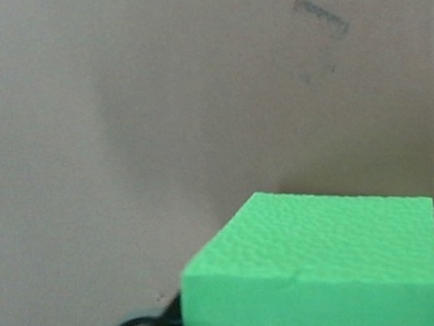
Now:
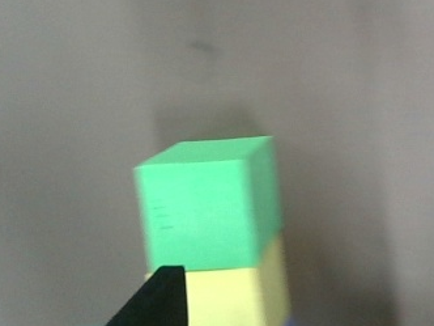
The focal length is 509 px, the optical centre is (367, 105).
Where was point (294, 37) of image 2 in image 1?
out of view
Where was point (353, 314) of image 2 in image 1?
out of view
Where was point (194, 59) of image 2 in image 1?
[296, 34]
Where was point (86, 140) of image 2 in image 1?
[93, 167]
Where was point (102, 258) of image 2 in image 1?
out of view
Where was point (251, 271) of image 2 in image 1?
out of view
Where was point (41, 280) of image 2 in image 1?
out of view
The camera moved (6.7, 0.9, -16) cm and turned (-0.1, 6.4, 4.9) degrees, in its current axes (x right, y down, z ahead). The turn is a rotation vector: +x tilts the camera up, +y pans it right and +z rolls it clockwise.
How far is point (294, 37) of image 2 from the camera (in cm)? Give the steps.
In image 1: out of view, so can't triangulate
Depth: about 31.7 cm
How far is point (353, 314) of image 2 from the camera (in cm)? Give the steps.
In image 1: out of view, so can't triangulate
Depth: about 34.0 cm
